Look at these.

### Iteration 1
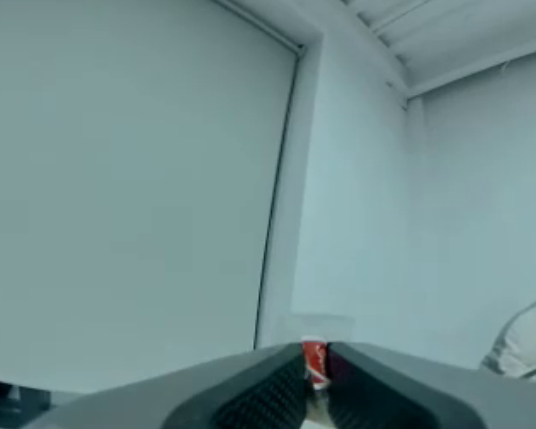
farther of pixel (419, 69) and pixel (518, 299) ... Pixel (419, 69).
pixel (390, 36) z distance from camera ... 4.9 ft.
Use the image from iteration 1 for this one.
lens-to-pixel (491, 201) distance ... 4.0 ft.

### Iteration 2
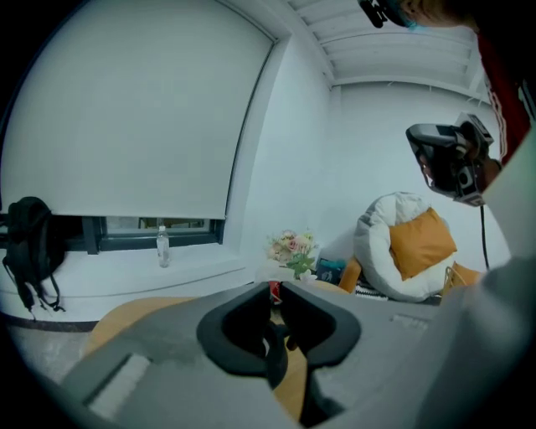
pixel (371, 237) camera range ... 2.2 ft.
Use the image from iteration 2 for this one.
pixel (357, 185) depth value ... 4.1 ft.
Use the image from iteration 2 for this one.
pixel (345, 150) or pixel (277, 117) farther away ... Pixel (345, 150).
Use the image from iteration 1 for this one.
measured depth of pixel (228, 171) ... 3.8 ft.
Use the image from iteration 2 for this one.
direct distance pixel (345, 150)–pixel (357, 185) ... 1.5 ft.
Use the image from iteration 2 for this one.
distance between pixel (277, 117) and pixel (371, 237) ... 3.4 ft.
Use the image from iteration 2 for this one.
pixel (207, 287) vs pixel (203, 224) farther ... Pixel (203, 224).
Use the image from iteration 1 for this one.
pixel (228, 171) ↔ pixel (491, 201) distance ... 5.1 ft.
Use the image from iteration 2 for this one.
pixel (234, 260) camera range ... 2.7 ft.
